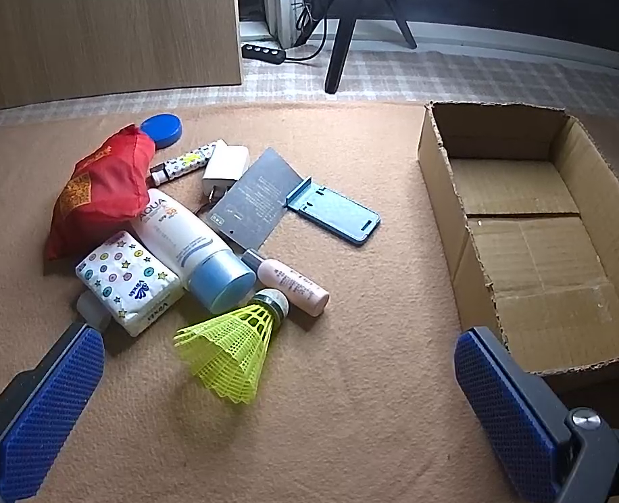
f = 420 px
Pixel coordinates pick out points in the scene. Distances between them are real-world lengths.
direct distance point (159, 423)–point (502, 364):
9.1 inches
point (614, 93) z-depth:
20.1 inches
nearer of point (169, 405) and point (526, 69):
point (169, 405)
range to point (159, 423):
9.8 inches
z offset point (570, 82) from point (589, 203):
7.4 inches
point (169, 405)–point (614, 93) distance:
29.0 inches
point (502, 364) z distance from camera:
3.5 inches
